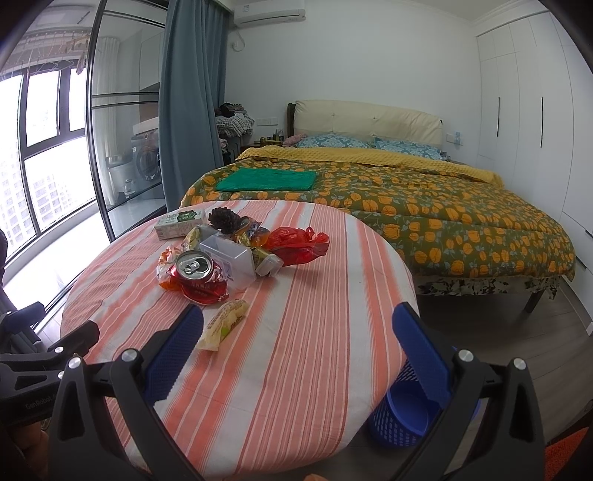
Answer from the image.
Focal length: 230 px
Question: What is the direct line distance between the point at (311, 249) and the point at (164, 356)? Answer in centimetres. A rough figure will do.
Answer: 28 cm.

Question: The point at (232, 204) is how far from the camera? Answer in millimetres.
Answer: 646 mm.

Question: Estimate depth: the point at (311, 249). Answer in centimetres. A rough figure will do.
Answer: 33 cm.

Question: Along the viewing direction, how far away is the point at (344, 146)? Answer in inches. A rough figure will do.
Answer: 75 in.

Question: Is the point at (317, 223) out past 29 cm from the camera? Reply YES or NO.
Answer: YES.

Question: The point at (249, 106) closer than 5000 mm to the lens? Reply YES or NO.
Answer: YES.

